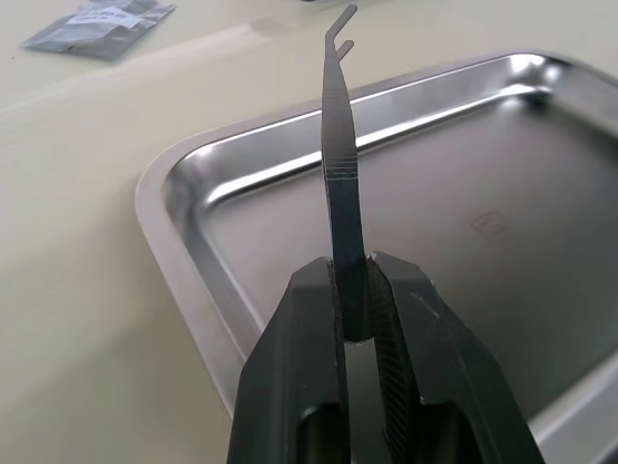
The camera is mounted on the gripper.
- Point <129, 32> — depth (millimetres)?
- 379 mm.
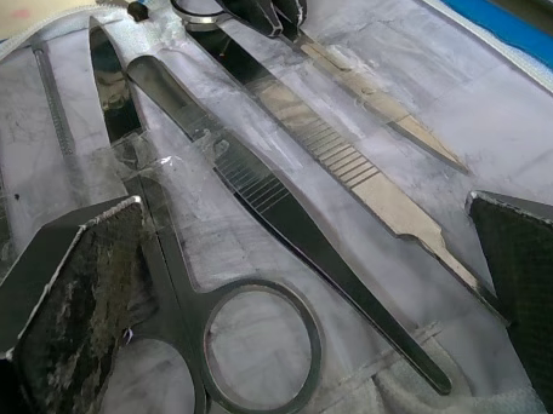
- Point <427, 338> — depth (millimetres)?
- 87 mm.
